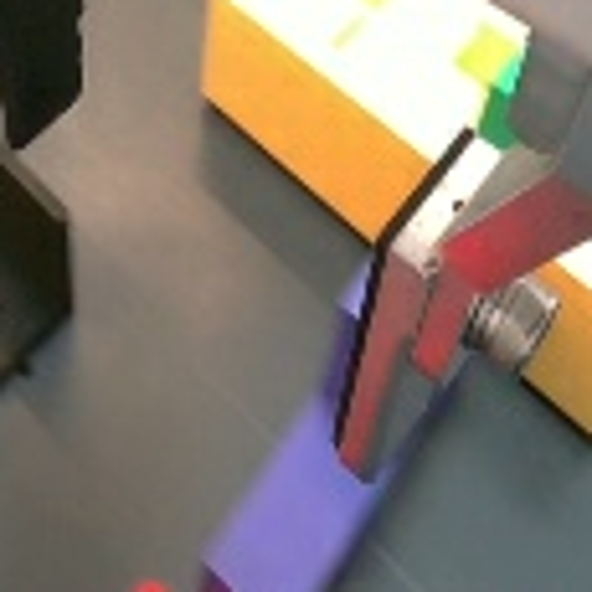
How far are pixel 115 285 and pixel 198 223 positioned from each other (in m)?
0.050

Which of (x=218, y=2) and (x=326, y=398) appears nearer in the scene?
(x=326, y=398)

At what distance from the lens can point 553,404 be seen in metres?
0.376

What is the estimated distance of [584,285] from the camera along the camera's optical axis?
339 mm

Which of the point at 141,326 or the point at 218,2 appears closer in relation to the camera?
the point at 141,326

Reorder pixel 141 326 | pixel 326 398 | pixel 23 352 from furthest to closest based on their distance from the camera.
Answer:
pixel 141 326, pixel 23 352, pixel 326 398

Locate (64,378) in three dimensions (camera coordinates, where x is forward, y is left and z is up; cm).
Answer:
(33.6, 10.0, -2.6)

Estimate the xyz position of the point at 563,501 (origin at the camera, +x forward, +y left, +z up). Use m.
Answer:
(0.352, -0.109, -0.065)

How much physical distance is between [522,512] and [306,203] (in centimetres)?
14.9

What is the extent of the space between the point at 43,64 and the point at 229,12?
0.812 feet

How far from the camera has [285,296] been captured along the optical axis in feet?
1.248

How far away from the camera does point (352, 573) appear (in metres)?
0.317

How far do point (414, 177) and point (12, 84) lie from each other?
240 mm

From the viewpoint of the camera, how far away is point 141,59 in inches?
17.56

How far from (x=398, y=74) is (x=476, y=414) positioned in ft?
0.391

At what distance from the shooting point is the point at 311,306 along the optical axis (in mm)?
380

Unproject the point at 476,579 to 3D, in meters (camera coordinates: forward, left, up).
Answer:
(0.326, -0.070, -0.084)

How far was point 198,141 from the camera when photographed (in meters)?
0.422

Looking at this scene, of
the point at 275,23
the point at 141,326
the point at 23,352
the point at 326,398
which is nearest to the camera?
the point at 326,398

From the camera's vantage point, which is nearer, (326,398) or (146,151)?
(326,398)

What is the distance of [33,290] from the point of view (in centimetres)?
34.9

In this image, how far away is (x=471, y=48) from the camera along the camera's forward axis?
0.401 m

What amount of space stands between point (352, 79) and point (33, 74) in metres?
0.236
